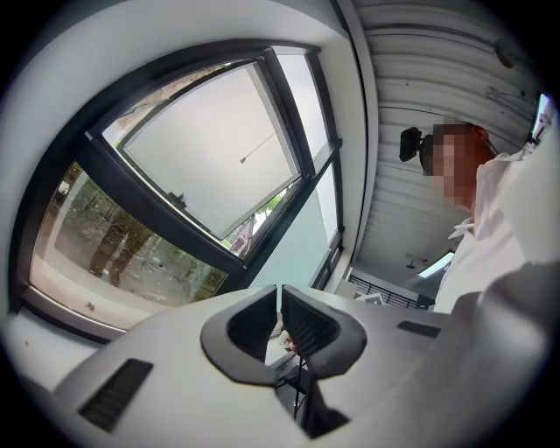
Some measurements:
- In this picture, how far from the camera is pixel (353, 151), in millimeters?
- about 1247 millimeters
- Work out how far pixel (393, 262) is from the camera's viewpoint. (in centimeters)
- about 270.8 centimeters
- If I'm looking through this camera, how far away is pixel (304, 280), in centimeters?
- about 182.9 centimeters
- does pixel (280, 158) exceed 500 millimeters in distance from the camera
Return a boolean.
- true
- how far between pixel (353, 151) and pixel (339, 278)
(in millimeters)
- about 2724 millimeters
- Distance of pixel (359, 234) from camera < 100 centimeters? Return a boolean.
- false
